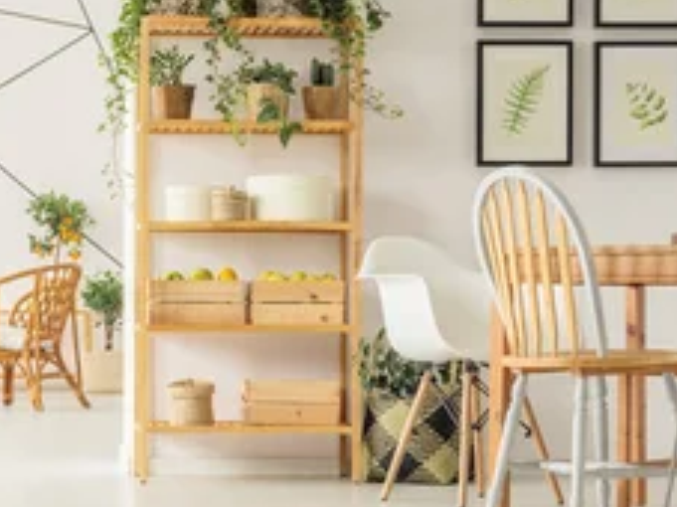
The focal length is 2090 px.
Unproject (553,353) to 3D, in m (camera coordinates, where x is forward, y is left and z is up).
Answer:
(5.13, -0.52, -0.24)

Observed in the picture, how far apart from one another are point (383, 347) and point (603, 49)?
121cm

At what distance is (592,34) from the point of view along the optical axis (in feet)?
22.2

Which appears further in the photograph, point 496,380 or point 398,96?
point 398,96

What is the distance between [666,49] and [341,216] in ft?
3.82

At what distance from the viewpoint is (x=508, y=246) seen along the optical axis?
5262 mm

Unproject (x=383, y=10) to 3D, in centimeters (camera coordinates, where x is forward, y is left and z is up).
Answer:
(665, -14, 76)

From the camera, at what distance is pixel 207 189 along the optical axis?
6.29 m

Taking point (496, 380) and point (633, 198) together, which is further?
point (633, 198)

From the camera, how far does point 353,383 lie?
6344mm

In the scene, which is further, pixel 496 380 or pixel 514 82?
pixel 514 82

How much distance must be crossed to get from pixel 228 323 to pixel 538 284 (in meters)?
1.29

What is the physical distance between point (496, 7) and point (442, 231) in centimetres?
73

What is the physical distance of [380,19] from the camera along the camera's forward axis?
6.52 meters

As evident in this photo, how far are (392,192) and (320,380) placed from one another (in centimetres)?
69

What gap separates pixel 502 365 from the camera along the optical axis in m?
5.36

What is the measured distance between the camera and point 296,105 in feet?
21.8

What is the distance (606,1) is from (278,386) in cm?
166

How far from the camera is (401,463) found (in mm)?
6130

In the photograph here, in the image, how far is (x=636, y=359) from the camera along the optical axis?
5.04m

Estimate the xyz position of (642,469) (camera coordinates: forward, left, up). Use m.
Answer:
(5.00, -0.71, -0.51)
